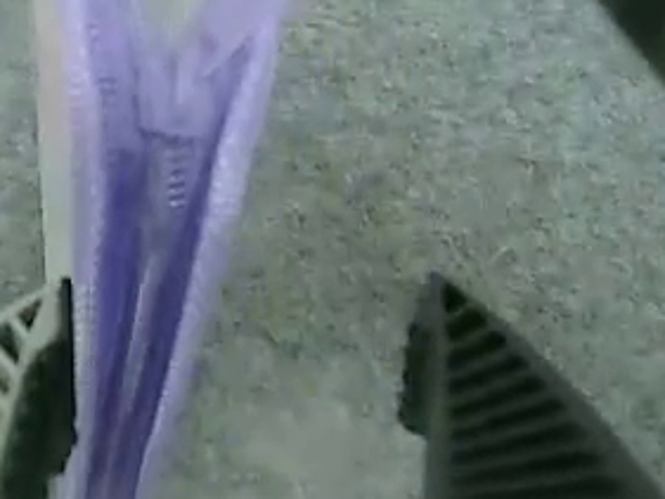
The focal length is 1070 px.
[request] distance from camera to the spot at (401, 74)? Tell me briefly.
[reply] From the viewpoint of this photo, the spot at (401, 74) is 0.444 m away.
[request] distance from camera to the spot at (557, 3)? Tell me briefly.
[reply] From the viewpoint of this photo, the spot at (557, 3) is 0.506 m away.
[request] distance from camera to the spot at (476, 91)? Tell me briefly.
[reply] From the viewpoint of this photo, the spot at (476, 91) is 0.455 m away.
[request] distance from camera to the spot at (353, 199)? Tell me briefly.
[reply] From the viewpoint of this photo, the spot at (353, 199) is 0.399 m away.
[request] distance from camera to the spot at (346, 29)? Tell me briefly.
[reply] From the viewpoint of this photo, the spot at (346, 29) is 0.446 m away.
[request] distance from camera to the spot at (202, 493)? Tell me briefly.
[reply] From the viewpoint of this photo, the spot at (202, 493) is 0.320 m away.
